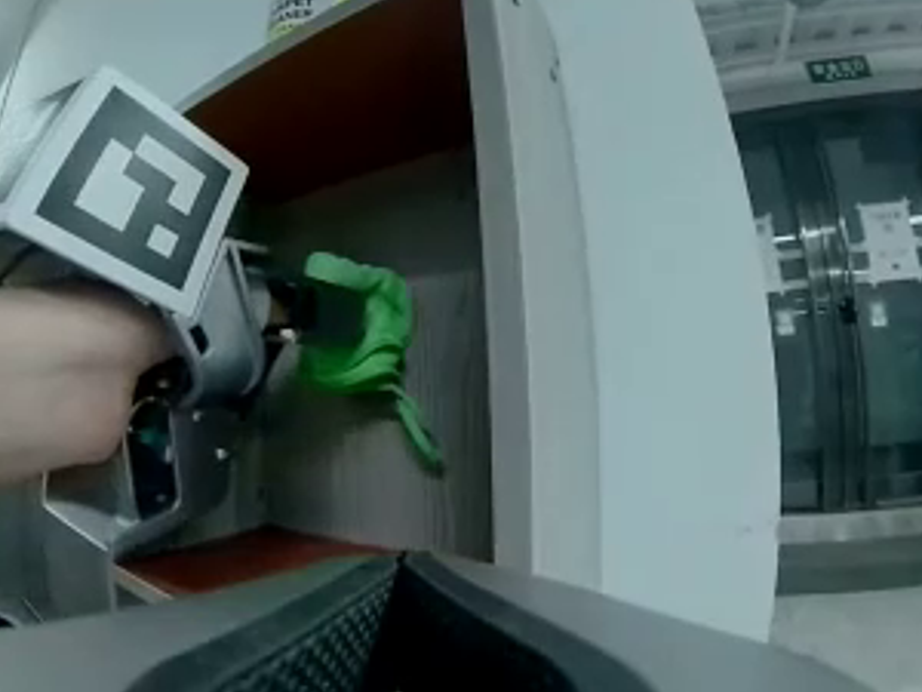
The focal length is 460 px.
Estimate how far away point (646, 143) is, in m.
0.234
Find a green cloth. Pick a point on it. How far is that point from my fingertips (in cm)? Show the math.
Where the fingertips would meet: at (379, 553), depth ≈ 10.7 cm
Green cloth: at (376, 367), depth ≈ 27.6 cm
Ahead = object depth − fingertip depth = 27.6 − 10.7 = 16.9 cm
Right of the fingertips ≈ -1.2 cm
Down from the fingertips ≈ -3.3 cm
Total distance = √(ahead² + right² + down²) = √(16.9² + (-1.2)² + (-3.3)²) = 17.3 cm
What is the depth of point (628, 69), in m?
0.241
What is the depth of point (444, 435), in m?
0.285
